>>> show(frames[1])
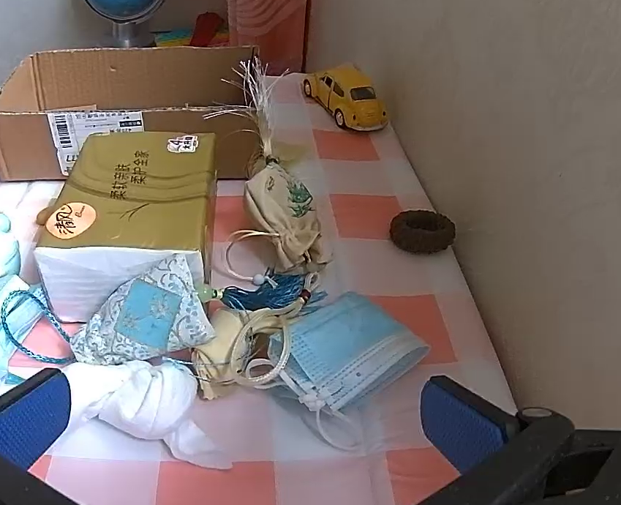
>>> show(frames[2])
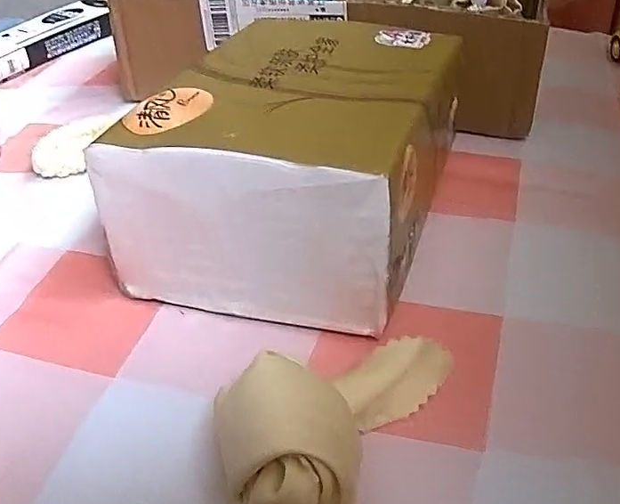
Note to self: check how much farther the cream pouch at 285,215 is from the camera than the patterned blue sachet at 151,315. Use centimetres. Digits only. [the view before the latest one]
8.0
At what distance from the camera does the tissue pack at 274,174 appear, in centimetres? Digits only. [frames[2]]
17.9
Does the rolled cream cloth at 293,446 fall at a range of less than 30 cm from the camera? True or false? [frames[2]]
True
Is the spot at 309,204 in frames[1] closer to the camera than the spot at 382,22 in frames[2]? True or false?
False
